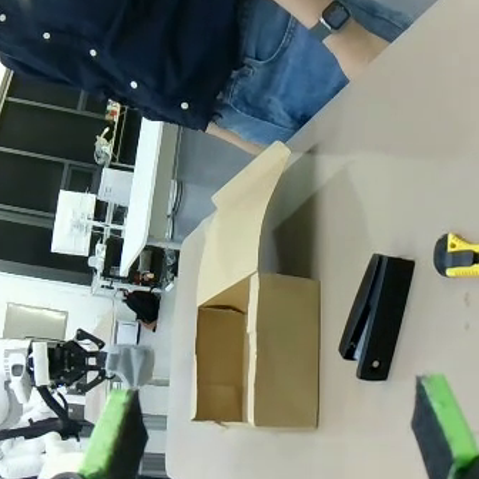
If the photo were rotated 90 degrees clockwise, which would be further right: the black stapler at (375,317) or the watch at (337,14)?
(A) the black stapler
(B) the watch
(B) the watch

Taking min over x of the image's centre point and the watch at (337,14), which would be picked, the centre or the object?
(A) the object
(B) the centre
(B) the centre

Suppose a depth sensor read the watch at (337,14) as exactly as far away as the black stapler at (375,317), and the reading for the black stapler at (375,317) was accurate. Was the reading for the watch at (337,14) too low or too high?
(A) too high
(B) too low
(B) too low

